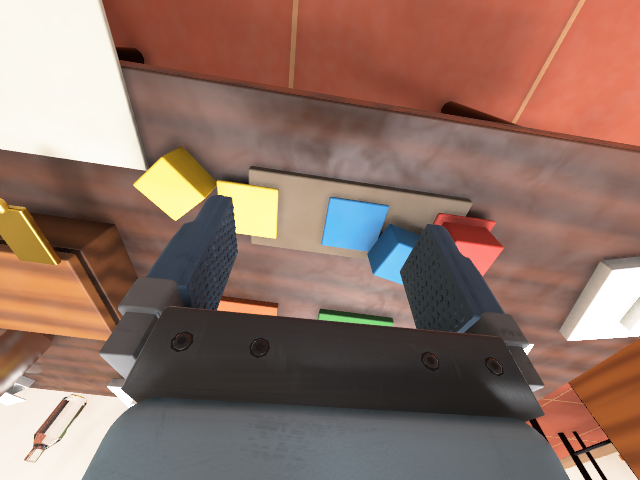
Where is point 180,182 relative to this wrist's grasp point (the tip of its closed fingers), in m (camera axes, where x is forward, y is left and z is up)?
(0.084, 0.126, 0.050)

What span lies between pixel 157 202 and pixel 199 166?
5.1 cm

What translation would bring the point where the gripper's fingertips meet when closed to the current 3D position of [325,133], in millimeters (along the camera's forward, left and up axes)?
(86, -1, 94)

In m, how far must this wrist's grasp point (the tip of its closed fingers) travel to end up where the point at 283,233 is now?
0.148

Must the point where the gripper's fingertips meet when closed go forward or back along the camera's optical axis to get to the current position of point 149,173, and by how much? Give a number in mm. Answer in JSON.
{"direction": "forward", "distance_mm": 81}

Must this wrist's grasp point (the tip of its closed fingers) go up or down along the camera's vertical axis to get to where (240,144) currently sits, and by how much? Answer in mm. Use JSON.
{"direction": "up", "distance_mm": 87}

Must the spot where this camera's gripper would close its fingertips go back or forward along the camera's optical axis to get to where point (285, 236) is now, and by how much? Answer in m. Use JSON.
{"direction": "forward", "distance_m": 0.143}

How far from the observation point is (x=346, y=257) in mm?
301

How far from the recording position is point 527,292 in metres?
0.322

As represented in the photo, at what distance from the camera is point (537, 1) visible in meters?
0.698

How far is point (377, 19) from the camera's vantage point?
736mm

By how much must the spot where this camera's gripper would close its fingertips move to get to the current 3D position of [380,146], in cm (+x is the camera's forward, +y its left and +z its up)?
(9.1, -5.1, 8.4)

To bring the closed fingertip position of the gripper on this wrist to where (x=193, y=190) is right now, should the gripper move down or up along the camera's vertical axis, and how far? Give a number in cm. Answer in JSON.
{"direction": "up", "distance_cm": 4.4}

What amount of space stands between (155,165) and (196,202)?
0.042 metres

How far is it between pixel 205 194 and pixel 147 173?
4.8 centimetres

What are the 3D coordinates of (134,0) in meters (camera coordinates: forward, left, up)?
(0.738, 0.556, 0.718)

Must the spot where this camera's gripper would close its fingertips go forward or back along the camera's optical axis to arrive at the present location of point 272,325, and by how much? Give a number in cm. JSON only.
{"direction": "back", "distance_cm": 6.8}

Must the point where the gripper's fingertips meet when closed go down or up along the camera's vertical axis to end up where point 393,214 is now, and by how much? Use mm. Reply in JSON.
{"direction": "up", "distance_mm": 25}

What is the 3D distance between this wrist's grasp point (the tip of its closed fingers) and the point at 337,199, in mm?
116

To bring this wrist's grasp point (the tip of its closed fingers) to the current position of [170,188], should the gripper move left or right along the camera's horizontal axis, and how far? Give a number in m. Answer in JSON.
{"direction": "left", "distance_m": 0.137}
